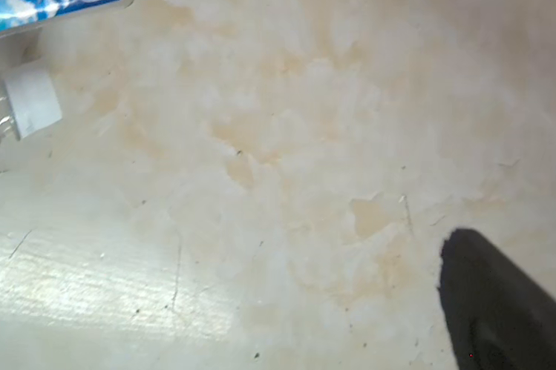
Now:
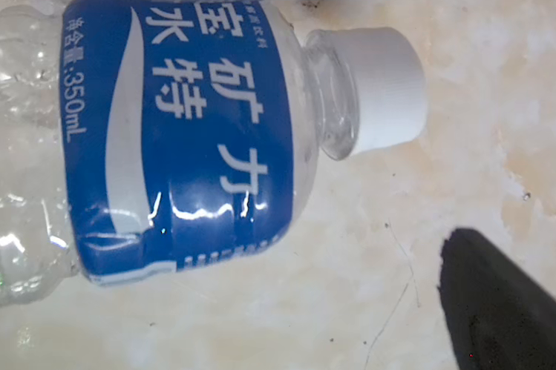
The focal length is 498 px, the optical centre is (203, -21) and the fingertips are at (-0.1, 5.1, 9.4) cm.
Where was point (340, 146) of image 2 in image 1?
[16, 129]
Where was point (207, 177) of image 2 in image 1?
out of view
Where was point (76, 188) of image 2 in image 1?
out of view
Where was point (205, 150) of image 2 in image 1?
out of view
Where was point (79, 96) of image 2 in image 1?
out of view
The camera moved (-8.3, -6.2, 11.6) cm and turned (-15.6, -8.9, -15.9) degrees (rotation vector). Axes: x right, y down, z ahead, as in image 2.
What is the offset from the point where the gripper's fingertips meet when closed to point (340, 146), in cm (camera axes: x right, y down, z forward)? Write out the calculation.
Match in image 1: (16, 129)
Lens distortion: small
Corrected for the turn = (16, 129) rotated by (15.6, 8.9, 15.9) degrees = (91, -55)
Shift in x = 91 - 340 = -249 px
Pixels from centre = 91 - 203 = -112 px
Depth = (focal length * move right - pixels from centre * move ahead) / shift = (498 * (-8.3) - (-112) * 11.6) / (-249) = (-4133.4 - (-1299.2)) / (-249) = -2834.2 / (-249) = 11.4 cm
Right of the camera: about 3.2 cm
Down from the camera: about 3.6 cm
Offset = (right, down, depth) - fingertips = (3.2, 3.6, 11.4) - (-0.1, 5.1, 9.4) = (3.3, -1.5, 2.0) cm
Between the fingers? no
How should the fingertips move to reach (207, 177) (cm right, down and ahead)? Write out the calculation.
Match in image 1: out of view, so can't triangulate
Depth: about 9.6 cm
Right of the camera: about 0.1 cm
Down from the camera: about 3.6 cm
Offset = (right, down, depth) - fingertips = (0.1, 3.6, 9.6) - (-0.1, 5.1, 9.4) = (0.2, -1.5, 0.2) cm
Between the fingers? maybe
